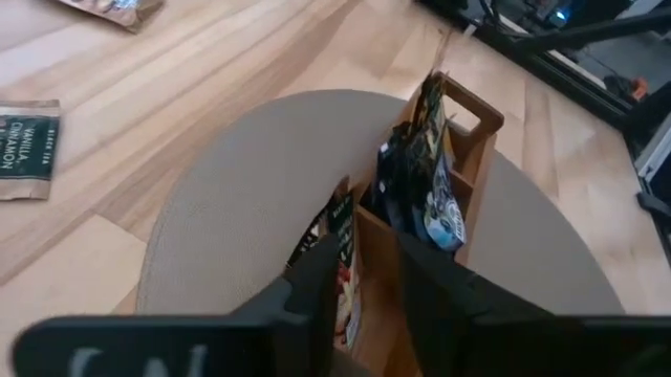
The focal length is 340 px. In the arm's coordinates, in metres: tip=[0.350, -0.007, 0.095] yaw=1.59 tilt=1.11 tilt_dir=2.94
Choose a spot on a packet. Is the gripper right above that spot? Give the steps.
Packet: at (28, 118)
Going straight down, the gripper lands at: (282, 340)
Error right in the image ≈ -0.161 m
Error up in the image ≈ 0.097 m
Image right, in the arm's axes = (cos(yaw), sin(yaw)) = (cos(1.59), sin(1.59)) = (-0.019, 1.000)
Image up, in the arm's axes = (-sin(yaw), cos(yaw)) = (-1.000, -0.019)
Move = error right × image right + error up × image up = -0.161 × (-0.019, 1.000) + 0.097 × (-1.000, -0.019) = (-0.094, -0.163) m
New position = tip + move = (0.350, -0.007) + (-0.094, -0.163) = (0.256, -0.170) m
Distance to move = √((-0.094)² + (-0.163)²) = 0.188 m
Lined up (within 0.02 m)? 0.188 ≥ 0.02, so no
